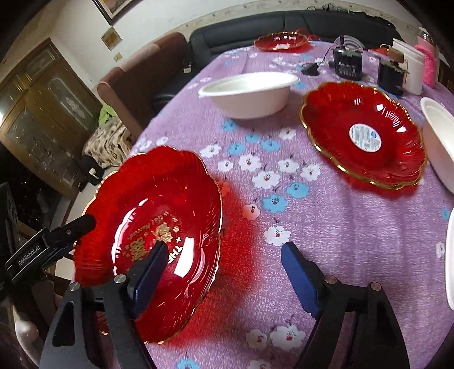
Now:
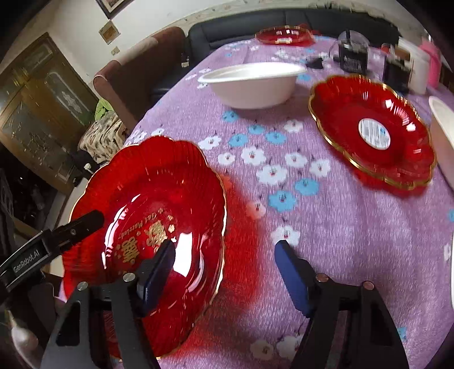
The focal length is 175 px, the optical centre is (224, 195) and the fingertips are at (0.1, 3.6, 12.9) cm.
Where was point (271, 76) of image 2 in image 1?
[266, 89]
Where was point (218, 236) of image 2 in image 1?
[216, 236]
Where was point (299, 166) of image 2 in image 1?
[291, 171]
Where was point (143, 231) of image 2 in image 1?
[150, 232]
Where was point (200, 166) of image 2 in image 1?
[201, 174]
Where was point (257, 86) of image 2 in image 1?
[253, 98]
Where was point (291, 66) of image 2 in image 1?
[286, 75]
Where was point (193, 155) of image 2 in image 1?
[194, 164]
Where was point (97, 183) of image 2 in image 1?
[106, 189]
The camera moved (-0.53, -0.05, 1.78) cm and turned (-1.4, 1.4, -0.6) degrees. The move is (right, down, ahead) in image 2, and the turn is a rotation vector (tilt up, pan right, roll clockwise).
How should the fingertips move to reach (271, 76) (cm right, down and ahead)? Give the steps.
Match in image 1: (266, 89)
Lens distortion: too large to triangulate
Depth ≈ 12.7 cm
Right of the camera ≈ 4.3 cm
Down from the camera ≈ -10.8 cm
Offset = (right, down, depth) − fingertips = (4.3, -10.8, 12.7) − (0.1, 3.6, 12.9) = (4.2, -14.4, -0.2) cm
Would the fingertips close on that exact spot? no
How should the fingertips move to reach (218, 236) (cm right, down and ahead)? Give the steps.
Match in image 1: (216, 236)
Lens distortion: small
Corrected for the turn = (216, 236) rotated by (1.4, -1.4, 0.6) degrees = (211, 231)
Disparity in x = 211 − 218 = -7 px, too small to triangulate
Depth ≈ 10.0 cm
Right of the camera = (x − centre x) × depth / focal length = (218 − 224) × 10.0 / 175 = -0.3 cm
Down from the camera = (y − centre y) × depth / focal length = (236 − 195) × 10.0 / 175 = 2.3 cm
Offset = (right, down, depth) − fingertips = (-0.3, 2.3, 10.0) − (0.1, 3.6, 12.9) = (-0.4, -1.3, -2.9) cm
Would the fingertips close on that exact spot? no
